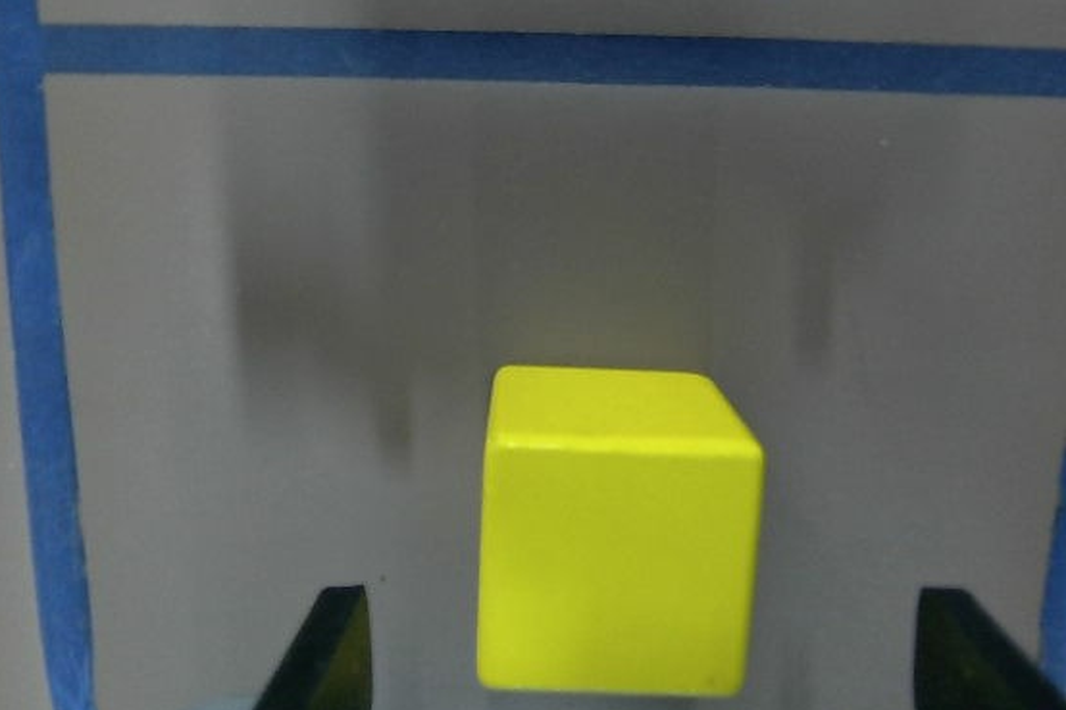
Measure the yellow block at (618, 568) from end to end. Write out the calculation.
Real span ≈ 6.5 cm
Opposite edges: (614, 691), (627, 372)
Apparent span = √((627 - 614)² + (691 - 372)²) = 319 px
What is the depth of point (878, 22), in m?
0.191
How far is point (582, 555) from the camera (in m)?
0.162
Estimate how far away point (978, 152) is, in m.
0.197
